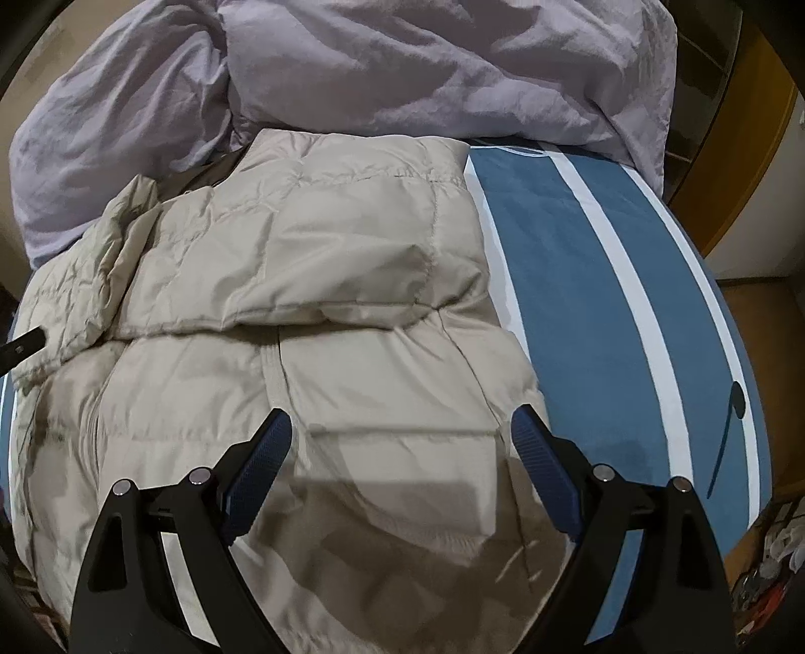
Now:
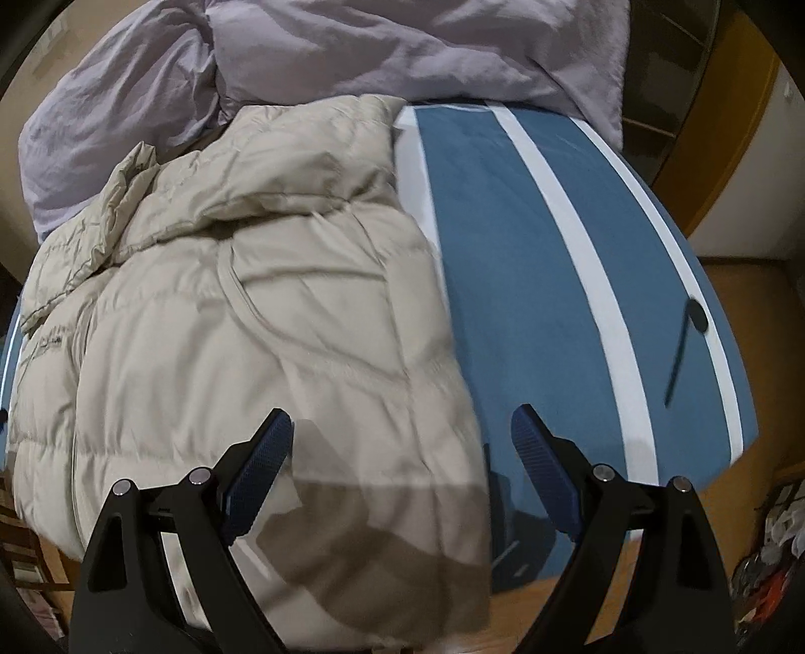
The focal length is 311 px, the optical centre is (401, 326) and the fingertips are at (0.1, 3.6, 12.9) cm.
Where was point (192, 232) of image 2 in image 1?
[220, 331]
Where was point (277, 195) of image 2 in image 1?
[348, 304]
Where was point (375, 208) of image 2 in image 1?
[473, 325]
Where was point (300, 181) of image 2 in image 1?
[379, 286]
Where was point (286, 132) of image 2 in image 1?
[341, 194]
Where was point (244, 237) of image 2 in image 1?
[299, 353]
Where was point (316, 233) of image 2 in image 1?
[403, 363]
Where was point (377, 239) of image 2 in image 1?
[487, 382]
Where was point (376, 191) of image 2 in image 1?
[473, 301]
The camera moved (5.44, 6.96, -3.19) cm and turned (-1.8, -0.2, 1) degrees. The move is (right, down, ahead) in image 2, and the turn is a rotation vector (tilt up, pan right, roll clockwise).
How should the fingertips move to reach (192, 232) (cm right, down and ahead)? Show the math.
In image 1: (220, 331)
Lens distortion: too large to triangulate
Depth ≈ 18.5 cm
Right of the camera ≈ -15.5 cm
Down from the camera ≈ -7.0 cm
From the fingertips = (right, down, depth) - fingertips = (-15.5, -7.0, 18.5) - (0.1, 3.6, 12.9) = (-15.6, -10.6, 5.6) cm
Between the fingers? no
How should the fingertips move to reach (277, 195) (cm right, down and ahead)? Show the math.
In image 1: (348, 304)
Lens distortion: too large to triangulate
Depth ≈ 17.5 cm
Right of the camera ≈ -7.9 cm
Down from the camera ≈ -8.4 cm
From the fingertips = (right, down, depth) - fingertips = (-7.9, -8.4, 17.5) - (0.1, 3.6, 12.9) = (-8.0, -12.0, 4.6) cm
Between the fingers? no
